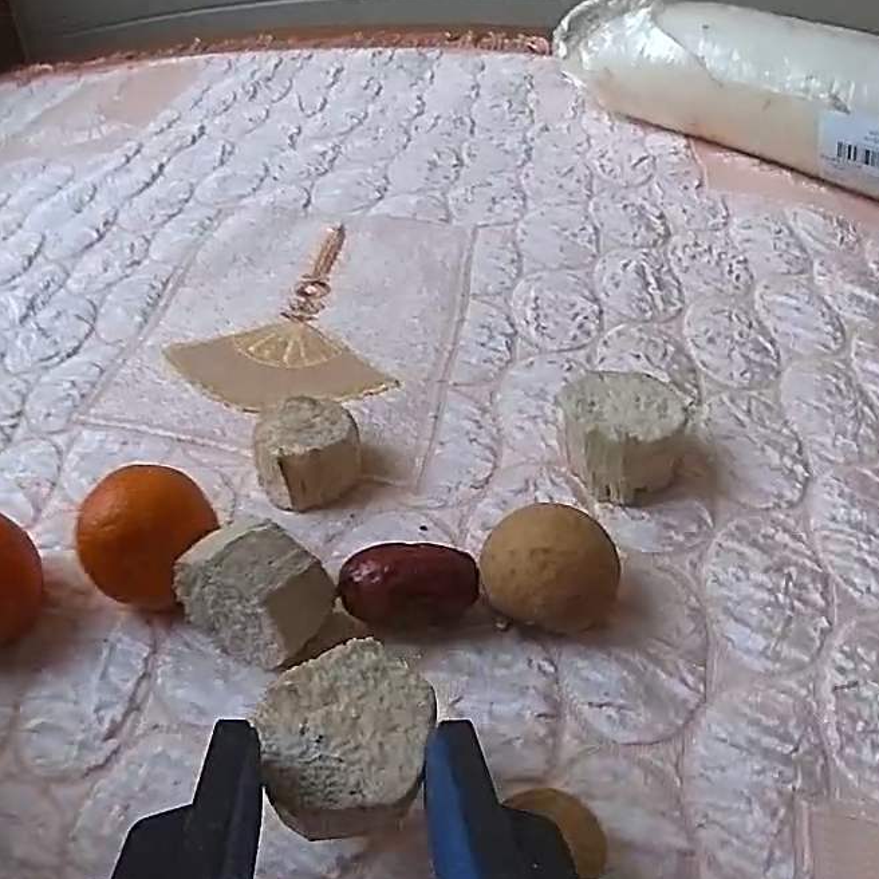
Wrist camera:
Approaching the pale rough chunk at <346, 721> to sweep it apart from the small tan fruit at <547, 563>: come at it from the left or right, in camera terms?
right
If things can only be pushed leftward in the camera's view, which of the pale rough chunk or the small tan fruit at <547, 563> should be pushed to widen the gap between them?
the pale rough chunk
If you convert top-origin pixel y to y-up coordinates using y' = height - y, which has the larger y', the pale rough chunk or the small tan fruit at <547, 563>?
the small tan fruit
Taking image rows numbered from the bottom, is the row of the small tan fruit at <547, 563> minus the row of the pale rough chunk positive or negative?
positive
